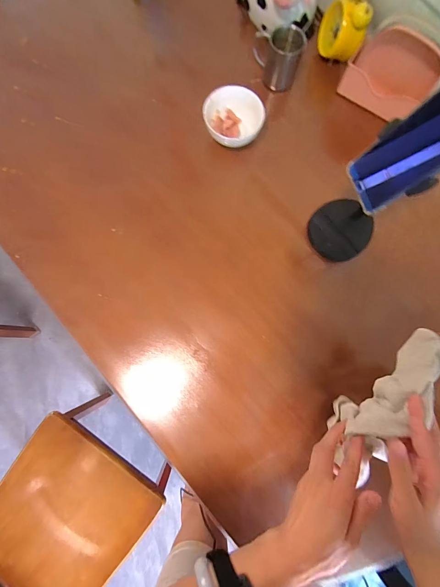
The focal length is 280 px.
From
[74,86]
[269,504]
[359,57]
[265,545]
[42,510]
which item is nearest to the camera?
[265,545]

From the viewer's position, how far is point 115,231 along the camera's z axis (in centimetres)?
52.8

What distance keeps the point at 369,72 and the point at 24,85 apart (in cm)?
68.4

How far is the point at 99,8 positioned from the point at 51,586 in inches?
54.02

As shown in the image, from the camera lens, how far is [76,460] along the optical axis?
76.0cm

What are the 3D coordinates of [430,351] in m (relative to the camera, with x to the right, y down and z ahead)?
(0.275, 0.076, 0.363)

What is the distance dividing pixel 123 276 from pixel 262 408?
1.128 ft

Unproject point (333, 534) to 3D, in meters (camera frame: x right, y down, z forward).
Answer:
(0.123, 0.262, 0.301)

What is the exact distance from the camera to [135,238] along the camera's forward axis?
0.529 metres

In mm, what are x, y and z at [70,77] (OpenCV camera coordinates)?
(-318, -459, 590)

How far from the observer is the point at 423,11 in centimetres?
47.5

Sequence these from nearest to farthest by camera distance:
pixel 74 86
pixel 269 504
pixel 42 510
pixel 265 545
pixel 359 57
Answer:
pixel 265 545 < pixel 269 504 < pixel 359 57 < pixel 74 86 < pixel 42 510

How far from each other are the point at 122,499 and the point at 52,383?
0.604m

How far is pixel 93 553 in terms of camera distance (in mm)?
722

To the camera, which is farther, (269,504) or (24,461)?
(24,461)

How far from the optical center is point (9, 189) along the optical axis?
52.9 cm

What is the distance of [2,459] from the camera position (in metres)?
1.080

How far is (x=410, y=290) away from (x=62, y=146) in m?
0.746

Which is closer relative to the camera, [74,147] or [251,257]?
[251,257]

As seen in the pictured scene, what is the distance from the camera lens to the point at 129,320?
19.78 inches

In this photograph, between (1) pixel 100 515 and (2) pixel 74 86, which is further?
(1) pixel 100 515

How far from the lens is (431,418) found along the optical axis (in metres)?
0.332
